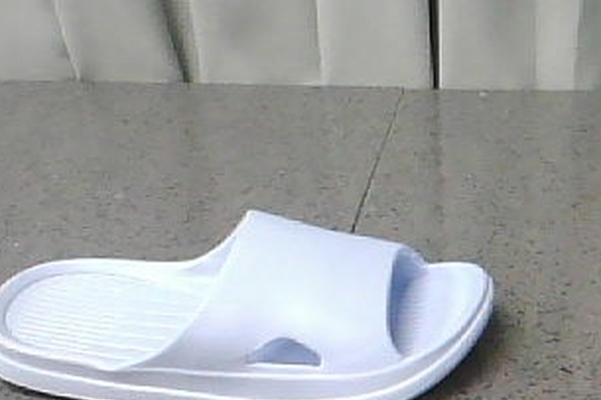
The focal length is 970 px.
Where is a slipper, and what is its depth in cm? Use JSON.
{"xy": [300, 322], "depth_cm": 41.7}
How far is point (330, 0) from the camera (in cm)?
72.1
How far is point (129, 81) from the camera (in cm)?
77.5
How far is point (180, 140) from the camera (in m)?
0.683
